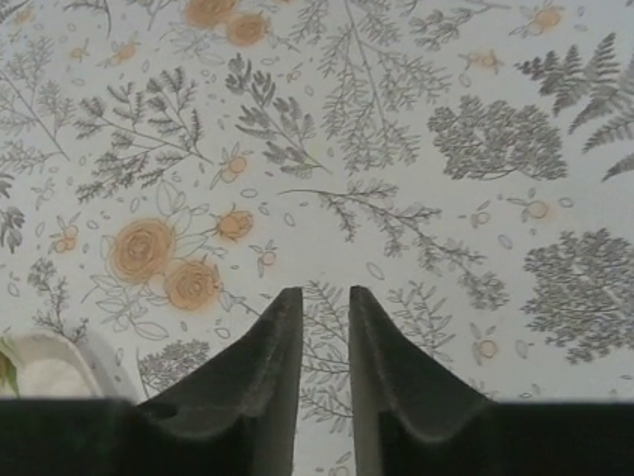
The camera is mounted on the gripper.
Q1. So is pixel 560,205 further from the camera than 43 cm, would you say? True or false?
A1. false

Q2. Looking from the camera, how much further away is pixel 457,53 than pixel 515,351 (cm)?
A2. 7.7 cm

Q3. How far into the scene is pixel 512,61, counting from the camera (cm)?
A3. 32.0 cm

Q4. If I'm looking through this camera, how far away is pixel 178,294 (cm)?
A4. 31.3 cm

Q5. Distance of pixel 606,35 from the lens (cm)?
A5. 31.2 cm

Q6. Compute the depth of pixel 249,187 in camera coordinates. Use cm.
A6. 33.0 cm

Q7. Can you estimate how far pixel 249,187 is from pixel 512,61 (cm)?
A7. 16.1 cm

